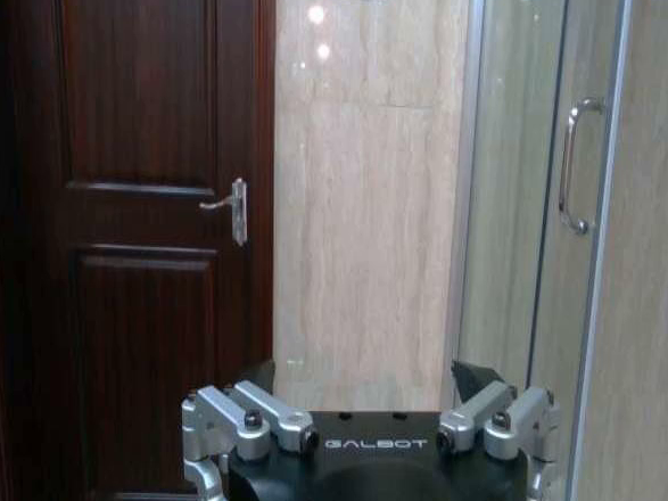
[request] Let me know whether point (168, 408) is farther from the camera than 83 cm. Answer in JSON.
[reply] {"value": true}
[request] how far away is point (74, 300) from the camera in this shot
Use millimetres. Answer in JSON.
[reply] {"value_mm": 1173}
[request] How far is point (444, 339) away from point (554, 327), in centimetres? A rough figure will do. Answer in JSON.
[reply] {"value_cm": 47}
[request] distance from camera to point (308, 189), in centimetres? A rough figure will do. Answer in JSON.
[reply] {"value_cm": 104}
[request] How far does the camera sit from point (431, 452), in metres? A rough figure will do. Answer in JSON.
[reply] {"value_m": 0.13}
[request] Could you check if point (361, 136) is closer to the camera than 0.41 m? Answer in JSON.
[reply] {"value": false}
